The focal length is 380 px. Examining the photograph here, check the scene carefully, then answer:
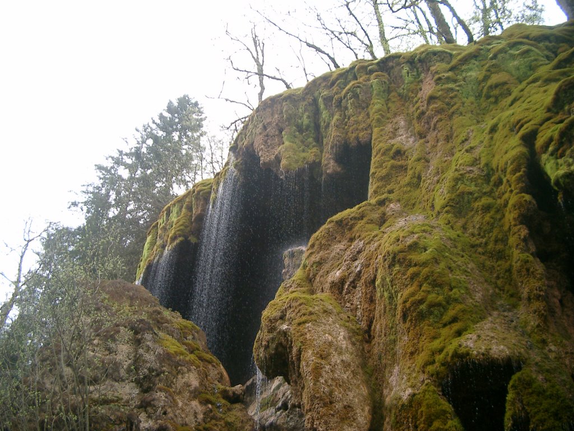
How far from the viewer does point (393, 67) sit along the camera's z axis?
38.5 feet

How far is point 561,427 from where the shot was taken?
349 cm

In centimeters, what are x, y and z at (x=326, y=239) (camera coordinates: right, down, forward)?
(91, 56, 867)

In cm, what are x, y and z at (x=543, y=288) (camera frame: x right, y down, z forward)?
(320, 90, 470)

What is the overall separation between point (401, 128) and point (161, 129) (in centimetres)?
2826

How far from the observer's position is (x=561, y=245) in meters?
5.09

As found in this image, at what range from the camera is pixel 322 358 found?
546 centimetres

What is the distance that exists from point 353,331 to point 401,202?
3.31 m

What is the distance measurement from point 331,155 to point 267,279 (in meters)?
7.25

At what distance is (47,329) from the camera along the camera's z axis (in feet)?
24.1

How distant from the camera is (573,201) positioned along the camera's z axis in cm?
492

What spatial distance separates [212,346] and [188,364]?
303 inches

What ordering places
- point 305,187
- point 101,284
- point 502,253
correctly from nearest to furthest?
1. point 502,253
2. point 101,284
3. point 305,187

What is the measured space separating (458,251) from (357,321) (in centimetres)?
202

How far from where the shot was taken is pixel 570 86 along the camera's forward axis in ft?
18.5

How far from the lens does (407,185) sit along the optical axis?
841 centimetres

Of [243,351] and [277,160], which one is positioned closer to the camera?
[277,160]

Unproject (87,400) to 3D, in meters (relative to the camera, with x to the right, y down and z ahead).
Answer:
(-3.38, 3.14, 6.39)

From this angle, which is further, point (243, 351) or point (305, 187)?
point (243, 351)

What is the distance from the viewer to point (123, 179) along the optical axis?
30656 mm

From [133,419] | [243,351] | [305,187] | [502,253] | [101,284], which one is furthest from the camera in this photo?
[243,351]

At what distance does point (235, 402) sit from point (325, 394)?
5.11 metres

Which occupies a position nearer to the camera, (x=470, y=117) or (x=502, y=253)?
(x=502, y=253)
